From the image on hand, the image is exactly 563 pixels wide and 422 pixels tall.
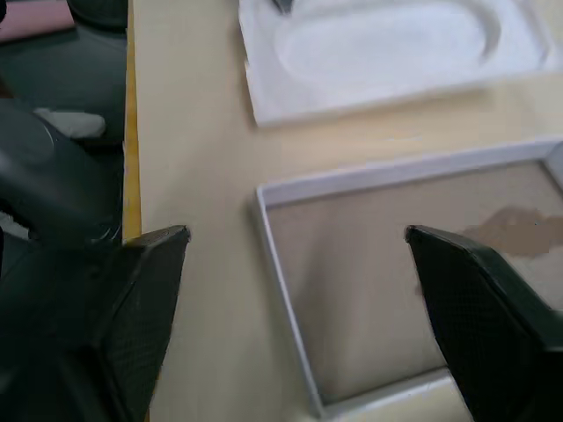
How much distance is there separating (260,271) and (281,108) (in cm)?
9.5

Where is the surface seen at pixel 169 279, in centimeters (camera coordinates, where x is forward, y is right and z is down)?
(8.3, -2.6, 1.6)

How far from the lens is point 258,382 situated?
13.6 cm

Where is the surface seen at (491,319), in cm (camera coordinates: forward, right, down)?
(6.3, 3.9, 2.0)

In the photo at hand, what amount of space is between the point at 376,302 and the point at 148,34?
21.8cm

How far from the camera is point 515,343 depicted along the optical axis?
0.190 feet

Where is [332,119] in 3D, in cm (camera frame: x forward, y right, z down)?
(20.8, 3.4, -5.5)

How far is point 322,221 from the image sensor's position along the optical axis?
17.0 centimetres

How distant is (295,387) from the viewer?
0.446 ft

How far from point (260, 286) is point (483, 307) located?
103 mm

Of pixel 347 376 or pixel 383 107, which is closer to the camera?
pixel 347 376

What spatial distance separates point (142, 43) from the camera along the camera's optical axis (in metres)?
0.224

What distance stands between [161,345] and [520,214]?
194 mm

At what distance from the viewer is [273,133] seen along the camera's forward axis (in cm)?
20.2

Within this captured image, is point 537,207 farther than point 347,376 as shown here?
Yes

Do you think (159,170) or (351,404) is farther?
(159,170)

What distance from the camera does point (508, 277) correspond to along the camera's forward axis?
65 mm

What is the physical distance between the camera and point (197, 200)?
0.177 m

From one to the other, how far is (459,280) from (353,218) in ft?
0.326

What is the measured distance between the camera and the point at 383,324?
14.7 cm

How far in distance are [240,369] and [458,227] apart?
0.127 metres
